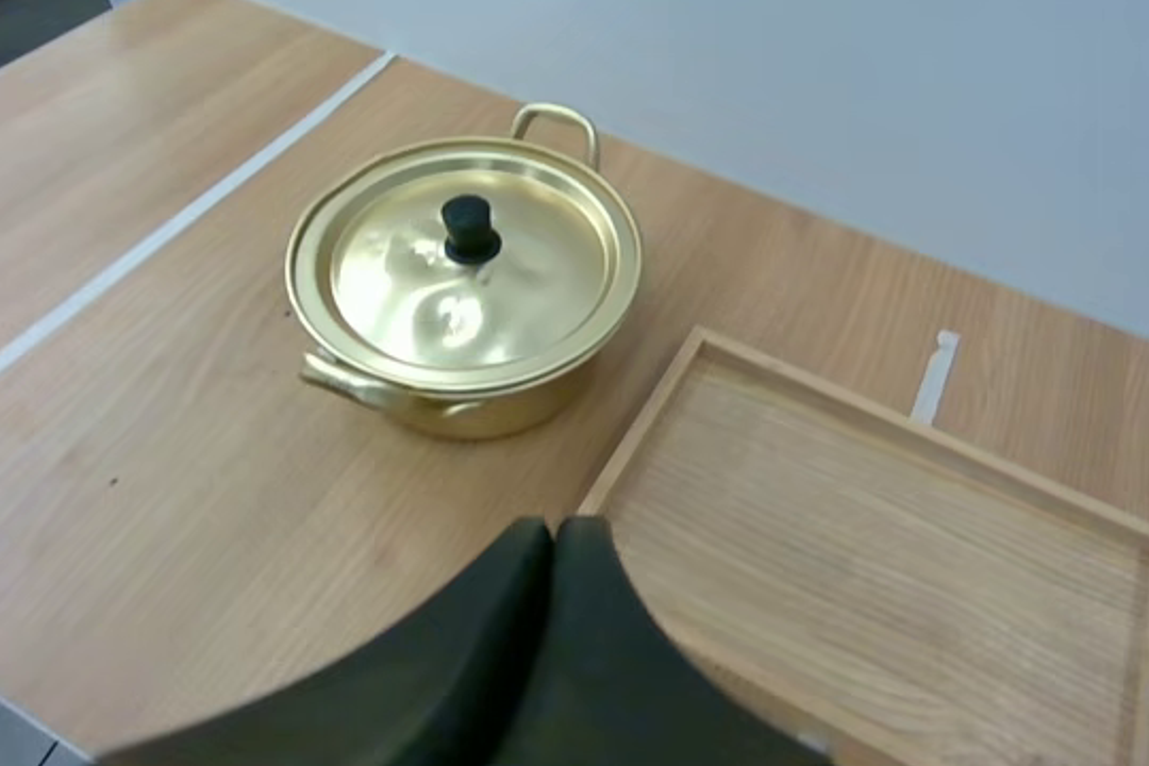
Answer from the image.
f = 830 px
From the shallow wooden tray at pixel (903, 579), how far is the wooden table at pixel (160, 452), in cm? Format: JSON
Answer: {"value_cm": 36.0}
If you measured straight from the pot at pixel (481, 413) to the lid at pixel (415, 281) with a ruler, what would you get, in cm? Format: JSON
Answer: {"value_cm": 6.9}
